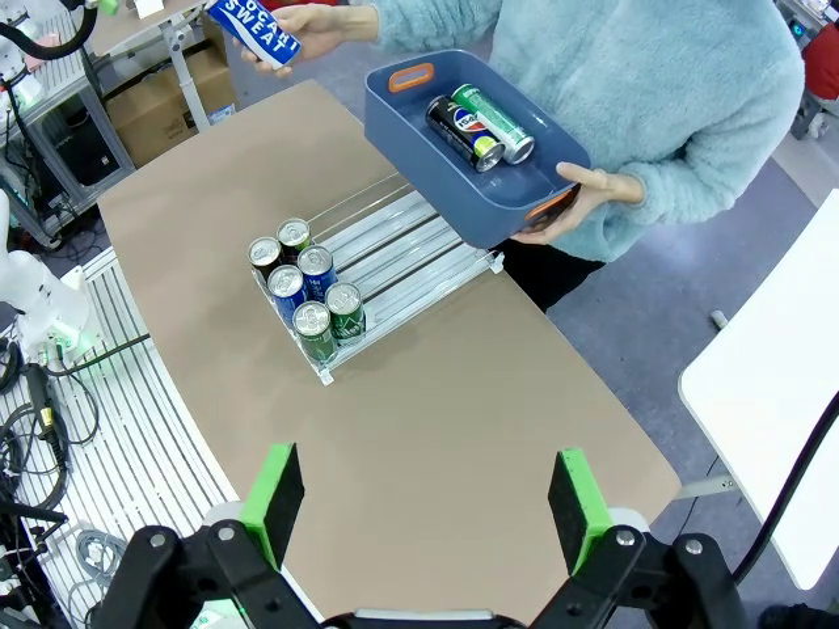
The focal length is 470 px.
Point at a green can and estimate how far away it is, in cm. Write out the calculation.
Position in the image: (312, 328)
Opposite edges: (298, 336), (330, 328)
Size in pixels = sqrt((330 - 298)^2 + (336 - 328)^2) = 33 px
Physical size: about 4.6 cm
Depth = focal length * physical size / size in pixels = 470 * 4.6 / 33 = 65.5 cm
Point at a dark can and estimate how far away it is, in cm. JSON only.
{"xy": [455, 123], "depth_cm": 58.3}
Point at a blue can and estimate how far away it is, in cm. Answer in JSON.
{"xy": [316, 265], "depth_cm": 66.8}
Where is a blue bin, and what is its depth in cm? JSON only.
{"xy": [488, 206], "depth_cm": 50.0}
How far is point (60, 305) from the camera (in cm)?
79.5
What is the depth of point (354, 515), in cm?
66.8
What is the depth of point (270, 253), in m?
0.689
